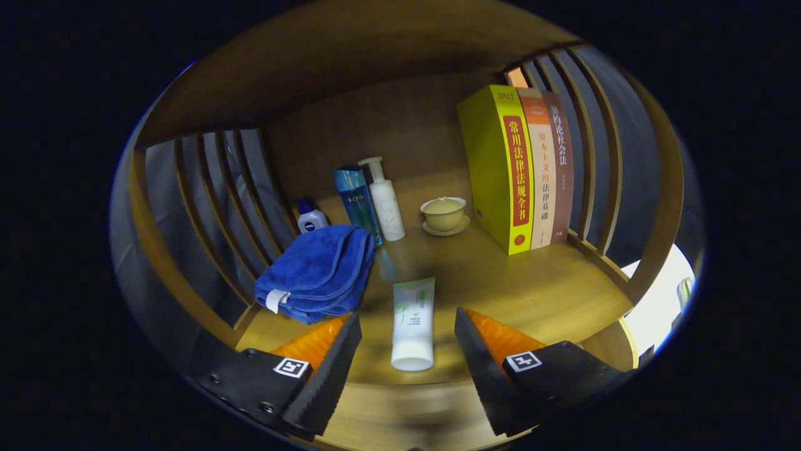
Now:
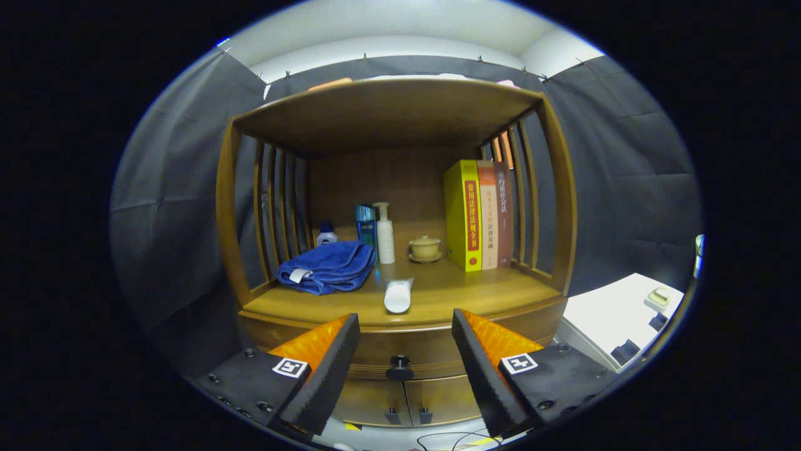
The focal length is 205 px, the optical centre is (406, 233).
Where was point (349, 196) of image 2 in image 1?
[325, 157]
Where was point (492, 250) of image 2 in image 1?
[547, 221]
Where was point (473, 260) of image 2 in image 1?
[520, 239]
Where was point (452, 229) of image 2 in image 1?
[480, 184]
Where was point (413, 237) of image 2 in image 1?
[425, 197]
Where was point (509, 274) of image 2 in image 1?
[569, 260]
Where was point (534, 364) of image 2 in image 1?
on the gripper
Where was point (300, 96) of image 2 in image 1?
out of view
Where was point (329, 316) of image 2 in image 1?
hidden
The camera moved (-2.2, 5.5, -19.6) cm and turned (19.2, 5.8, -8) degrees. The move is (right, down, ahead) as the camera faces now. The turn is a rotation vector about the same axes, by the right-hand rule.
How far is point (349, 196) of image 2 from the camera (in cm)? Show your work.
In image 1: (325, 157)
Lens distortion: too large to triangulate
Estimated depth ≈ 61.5 cm
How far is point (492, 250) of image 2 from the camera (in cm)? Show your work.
In image 1: (547, 221)
Lens distortion: too large to triangulate
Estimated depth ≈ 45.9 cm
